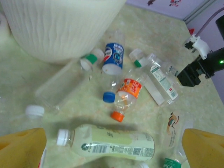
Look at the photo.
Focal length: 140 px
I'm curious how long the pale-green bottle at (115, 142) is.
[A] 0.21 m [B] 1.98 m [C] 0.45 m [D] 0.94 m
A

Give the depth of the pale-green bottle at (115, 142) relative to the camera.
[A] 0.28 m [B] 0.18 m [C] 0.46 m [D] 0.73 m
A

